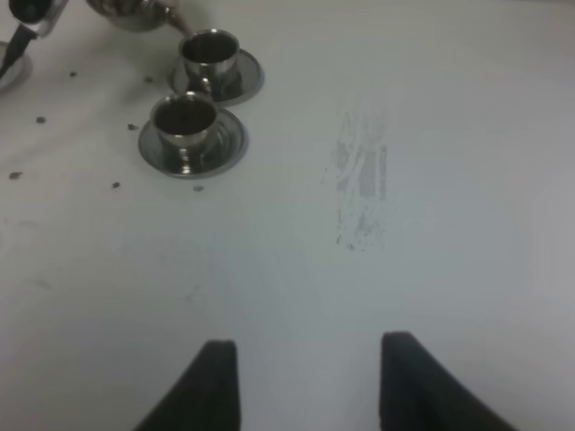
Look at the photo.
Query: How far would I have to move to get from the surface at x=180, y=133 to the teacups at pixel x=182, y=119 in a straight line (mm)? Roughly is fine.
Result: 16 millimetres
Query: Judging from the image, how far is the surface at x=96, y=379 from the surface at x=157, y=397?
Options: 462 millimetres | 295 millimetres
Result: 295 millimetres
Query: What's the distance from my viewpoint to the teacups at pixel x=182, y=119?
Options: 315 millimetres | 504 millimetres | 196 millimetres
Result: 504 millimetres
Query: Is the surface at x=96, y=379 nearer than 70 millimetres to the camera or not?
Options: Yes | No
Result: No
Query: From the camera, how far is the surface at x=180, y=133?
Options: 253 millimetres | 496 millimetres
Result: 496 millimetres
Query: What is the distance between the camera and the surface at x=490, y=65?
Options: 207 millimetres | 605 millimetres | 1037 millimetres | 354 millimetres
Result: 605 millimetres
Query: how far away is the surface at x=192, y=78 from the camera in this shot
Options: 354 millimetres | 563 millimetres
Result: 563 millimetres
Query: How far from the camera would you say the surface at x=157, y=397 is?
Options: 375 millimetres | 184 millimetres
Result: 375 millimetres
